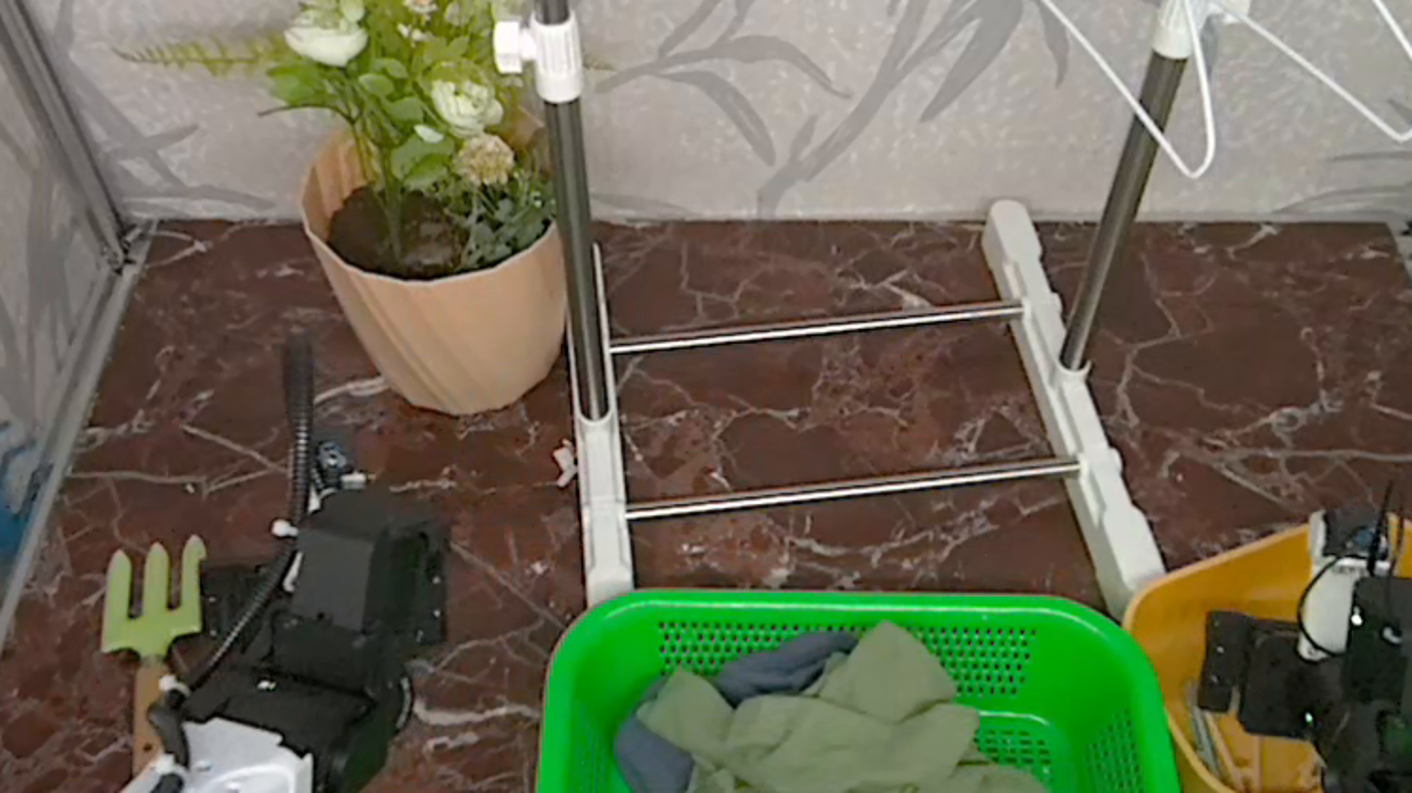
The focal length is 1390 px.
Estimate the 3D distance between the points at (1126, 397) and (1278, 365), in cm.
14.2
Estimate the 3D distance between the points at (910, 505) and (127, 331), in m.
0.666
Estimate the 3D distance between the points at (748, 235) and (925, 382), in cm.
21.8
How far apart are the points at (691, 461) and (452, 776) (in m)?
0.296
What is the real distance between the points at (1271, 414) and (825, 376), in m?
0.355
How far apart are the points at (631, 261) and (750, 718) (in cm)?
50.1
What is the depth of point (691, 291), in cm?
118.5
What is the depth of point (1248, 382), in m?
1.126
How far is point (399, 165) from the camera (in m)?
0.988
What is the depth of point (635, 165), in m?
1.230
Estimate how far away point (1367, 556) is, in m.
0.805
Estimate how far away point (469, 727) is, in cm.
93.9
